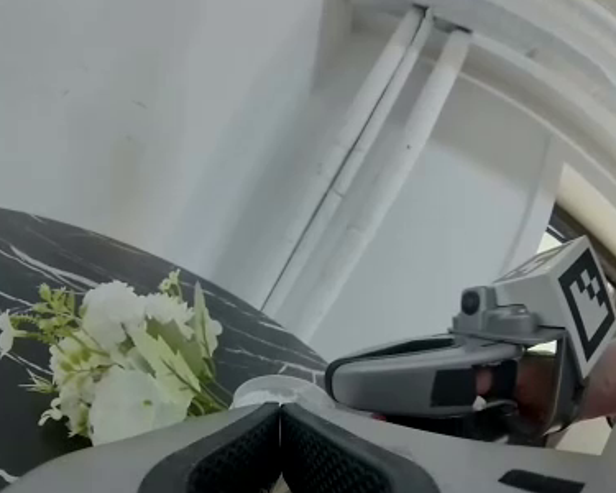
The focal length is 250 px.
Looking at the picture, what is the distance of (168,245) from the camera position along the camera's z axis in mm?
680

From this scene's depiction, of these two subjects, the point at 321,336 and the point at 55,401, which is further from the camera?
the point at 321,336

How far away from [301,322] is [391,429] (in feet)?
2.213

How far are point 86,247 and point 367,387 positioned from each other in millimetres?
460

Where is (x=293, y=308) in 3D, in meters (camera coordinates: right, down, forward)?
(-0.043, 0.189, 0.746)

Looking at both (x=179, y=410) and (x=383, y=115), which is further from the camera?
(x=383, y=115)

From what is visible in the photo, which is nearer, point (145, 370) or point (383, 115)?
point (145, 370)

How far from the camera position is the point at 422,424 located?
11.8 cm

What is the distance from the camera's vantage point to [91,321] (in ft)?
0.344

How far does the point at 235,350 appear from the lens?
0.304 m

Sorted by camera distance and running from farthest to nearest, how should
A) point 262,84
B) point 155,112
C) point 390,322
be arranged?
point 390,322 → point 262,84 → point 155,112

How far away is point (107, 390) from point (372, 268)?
34.85 inches

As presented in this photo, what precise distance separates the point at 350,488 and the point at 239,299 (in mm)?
493

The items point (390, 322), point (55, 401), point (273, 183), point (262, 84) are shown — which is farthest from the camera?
point (273, 183)

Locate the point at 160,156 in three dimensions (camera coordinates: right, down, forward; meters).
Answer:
(-0.350, -0.229, 0.534)

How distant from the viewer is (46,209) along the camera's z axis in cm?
32.4

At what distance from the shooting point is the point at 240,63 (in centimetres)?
62.0

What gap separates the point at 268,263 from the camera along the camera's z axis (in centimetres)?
76.4

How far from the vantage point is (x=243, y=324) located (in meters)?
0.404

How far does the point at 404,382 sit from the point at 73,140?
1.929 feet

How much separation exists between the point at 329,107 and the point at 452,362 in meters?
1.099

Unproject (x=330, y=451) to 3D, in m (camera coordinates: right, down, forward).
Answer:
(0.010, 0.067, 0.066)

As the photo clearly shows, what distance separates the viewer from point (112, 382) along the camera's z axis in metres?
0.090
